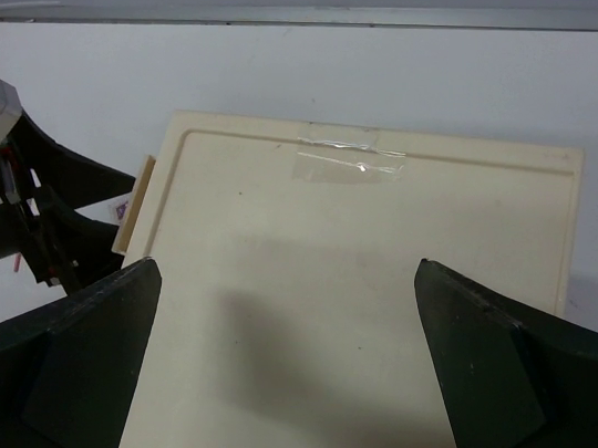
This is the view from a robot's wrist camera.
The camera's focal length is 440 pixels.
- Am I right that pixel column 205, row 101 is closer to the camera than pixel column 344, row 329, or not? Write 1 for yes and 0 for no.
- 0
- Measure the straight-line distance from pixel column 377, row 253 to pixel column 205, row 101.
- About 398 mm
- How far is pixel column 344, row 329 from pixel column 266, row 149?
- About 81 mm
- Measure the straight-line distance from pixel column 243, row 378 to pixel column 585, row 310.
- About 294 mm
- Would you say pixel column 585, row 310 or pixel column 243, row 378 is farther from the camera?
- Pixel column 585, row 310
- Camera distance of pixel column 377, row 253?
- About 162 mm
